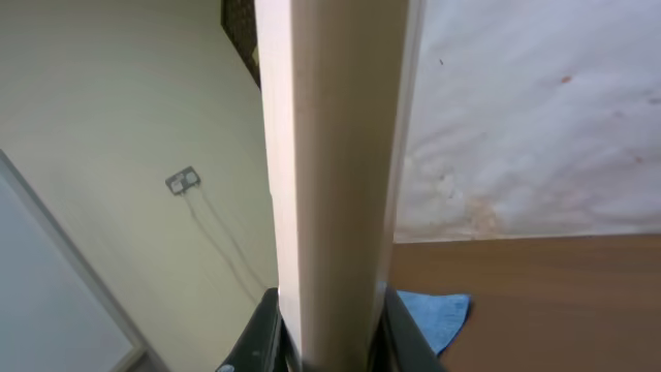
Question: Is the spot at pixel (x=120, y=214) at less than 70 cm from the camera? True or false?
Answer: False.

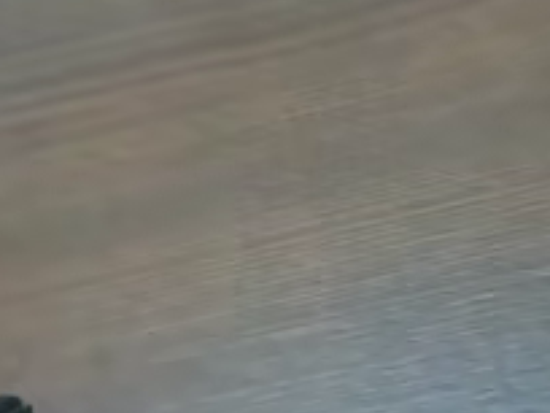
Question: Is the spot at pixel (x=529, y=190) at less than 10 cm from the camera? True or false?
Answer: False.

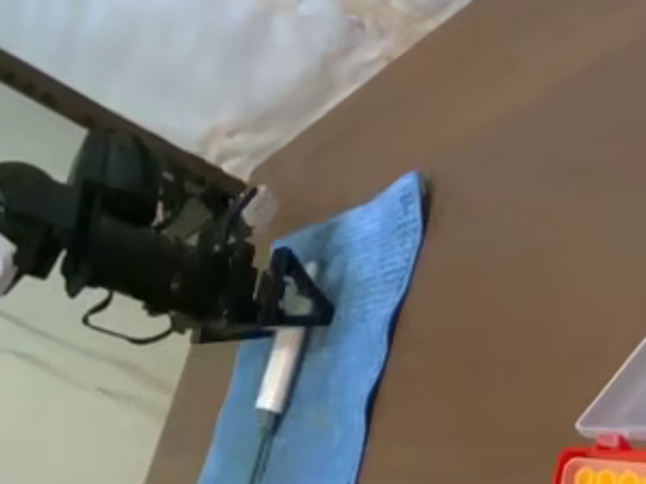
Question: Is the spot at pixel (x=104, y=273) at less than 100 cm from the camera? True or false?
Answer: True.

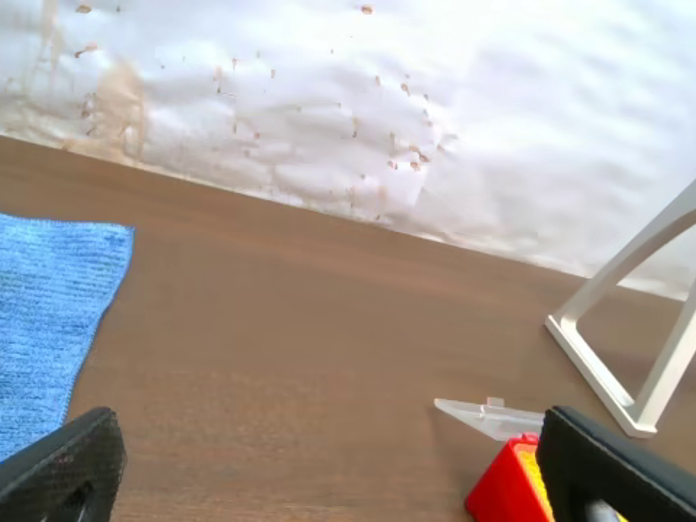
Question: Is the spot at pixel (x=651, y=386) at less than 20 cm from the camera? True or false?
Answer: False.

